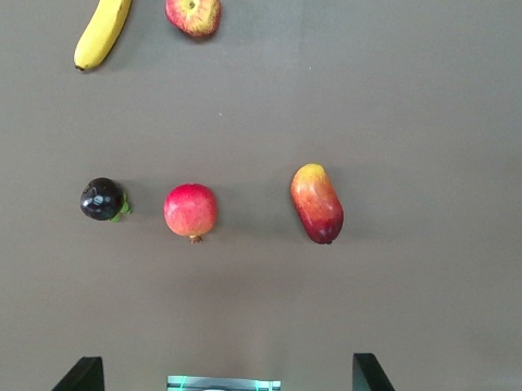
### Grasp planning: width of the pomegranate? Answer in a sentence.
I'd put it at 7.8 centimetres.

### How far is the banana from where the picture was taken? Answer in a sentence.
The banana sits about 55.0 centimetres away.

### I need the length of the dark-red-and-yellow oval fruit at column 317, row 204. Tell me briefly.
Looks like 11.9 centimetres.

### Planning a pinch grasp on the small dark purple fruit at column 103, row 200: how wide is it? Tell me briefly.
About 6.1 centimetres across.

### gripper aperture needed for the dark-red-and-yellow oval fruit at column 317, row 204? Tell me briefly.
Just about 6.4 centimetres.

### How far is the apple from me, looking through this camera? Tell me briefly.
Roughly 53.1 centimetres from the viewpoint.

